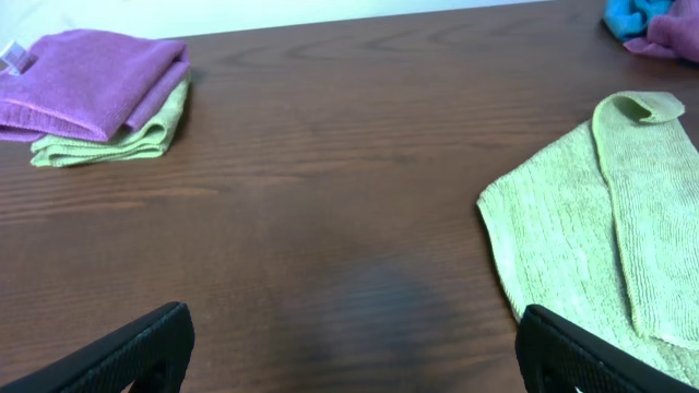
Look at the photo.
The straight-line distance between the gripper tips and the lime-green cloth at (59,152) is 0.349 meters.
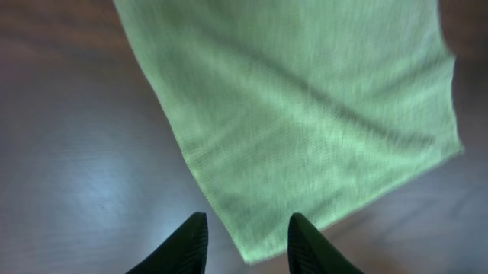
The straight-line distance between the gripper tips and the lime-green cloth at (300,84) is 0.163 meters.
